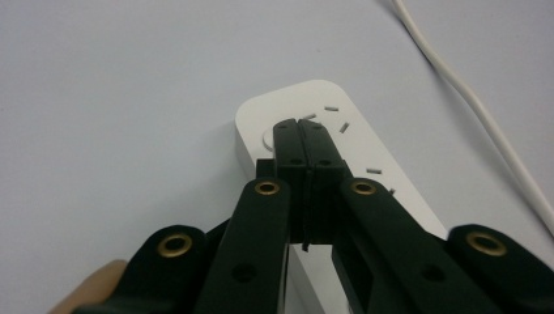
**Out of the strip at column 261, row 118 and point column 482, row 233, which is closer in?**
Point column 482, row 233

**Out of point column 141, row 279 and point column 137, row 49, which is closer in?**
Point column 141, row 279

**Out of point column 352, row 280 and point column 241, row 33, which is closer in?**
Point column 352, row 280

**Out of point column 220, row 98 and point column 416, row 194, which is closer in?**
Point column 416, row 194

